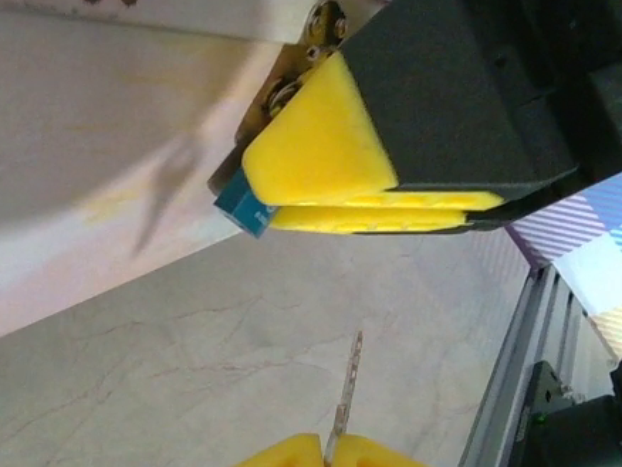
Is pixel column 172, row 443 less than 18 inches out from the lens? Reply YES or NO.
YES.
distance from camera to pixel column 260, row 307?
11.5 inches.
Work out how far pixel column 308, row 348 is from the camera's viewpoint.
11.9 inches.
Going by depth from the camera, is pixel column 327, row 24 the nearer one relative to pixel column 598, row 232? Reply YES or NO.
YES.
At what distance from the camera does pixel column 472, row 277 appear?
19.6 inches.
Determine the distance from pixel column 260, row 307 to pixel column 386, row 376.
3.9 inches.
